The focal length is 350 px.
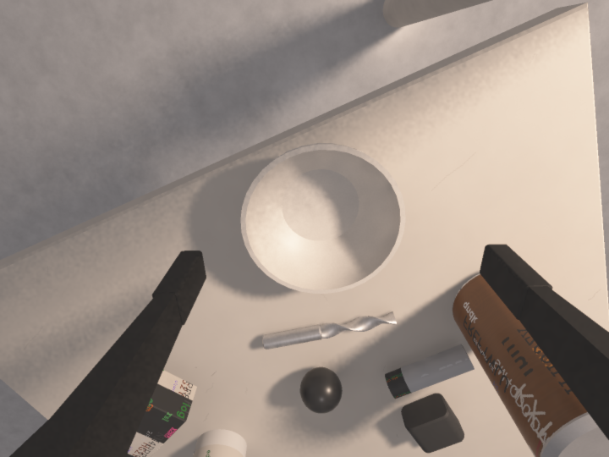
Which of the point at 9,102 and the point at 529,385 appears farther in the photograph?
the point at 9,102

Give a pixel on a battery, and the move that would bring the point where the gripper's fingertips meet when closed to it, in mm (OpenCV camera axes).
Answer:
[429,371], offset (90, 106, 169)

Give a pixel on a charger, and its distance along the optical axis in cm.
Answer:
(432, 423), 30.4 cm

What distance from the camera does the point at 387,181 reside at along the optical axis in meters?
0.202

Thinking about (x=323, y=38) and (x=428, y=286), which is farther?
(x=323, y=38)

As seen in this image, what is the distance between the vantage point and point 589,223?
250mm

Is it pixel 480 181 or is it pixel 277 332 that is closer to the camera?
pixel 480 181

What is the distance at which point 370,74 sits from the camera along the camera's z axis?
101.4 cm

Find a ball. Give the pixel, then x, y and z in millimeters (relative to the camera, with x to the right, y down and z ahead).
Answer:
[320,390], at (13, 129, 279)

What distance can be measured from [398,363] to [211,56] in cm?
97.3

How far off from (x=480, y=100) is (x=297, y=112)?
0.897 metres

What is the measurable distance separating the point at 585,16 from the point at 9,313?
43.9 cm

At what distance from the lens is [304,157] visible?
0.213 meters

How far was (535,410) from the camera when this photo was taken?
0.180 m

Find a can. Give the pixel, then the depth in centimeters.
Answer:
(525,377), 19.2 centimeters

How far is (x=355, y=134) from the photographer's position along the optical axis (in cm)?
22.1

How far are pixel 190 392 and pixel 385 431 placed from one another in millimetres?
192

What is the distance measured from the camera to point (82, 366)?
30.5cm

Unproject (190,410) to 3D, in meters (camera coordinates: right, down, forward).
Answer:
(-0.107, 0.172, 0.332)

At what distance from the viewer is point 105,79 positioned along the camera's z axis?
101.2 centimetres

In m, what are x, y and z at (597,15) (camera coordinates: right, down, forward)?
(0.796, -0.578, 0.956)
